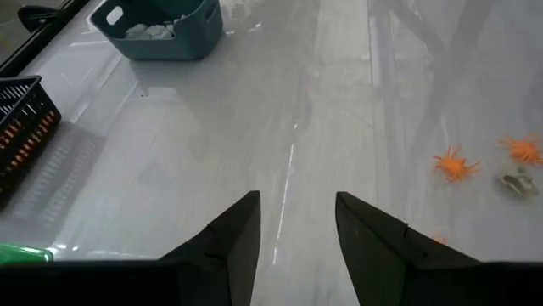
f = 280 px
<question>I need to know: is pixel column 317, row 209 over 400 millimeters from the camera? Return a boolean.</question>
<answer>false</answer>
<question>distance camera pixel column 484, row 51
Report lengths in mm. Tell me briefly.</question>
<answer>Approximately 274 millimeters.</answer>
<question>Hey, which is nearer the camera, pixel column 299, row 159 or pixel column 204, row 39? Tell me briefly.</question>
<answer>Pixel column 299, row 159 is nearer.</answer>
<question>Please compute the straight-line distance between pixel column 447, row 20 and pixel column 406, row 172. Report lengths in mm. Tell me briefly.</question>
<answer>Straight line: 213 millimeters.</answer>
